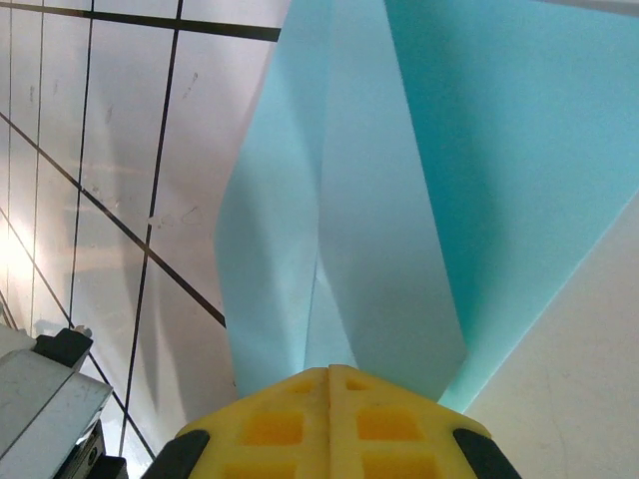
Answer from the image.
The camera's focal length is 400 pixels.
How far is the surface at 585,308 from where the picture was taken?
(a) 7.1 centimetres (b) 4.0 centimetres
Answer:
a
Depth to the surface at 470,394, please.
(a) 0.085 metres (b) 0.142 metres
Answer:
a
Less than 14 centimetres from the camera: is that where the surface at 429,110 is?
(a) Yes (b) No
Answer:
a
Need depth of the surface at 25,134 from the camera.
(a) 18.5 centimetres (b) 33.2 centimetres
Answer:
b
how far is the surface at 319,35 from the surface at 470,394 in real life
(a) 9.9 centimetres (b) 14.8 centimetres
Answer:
a
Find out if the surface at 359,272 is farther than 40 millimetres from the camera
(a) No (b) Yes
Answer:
b
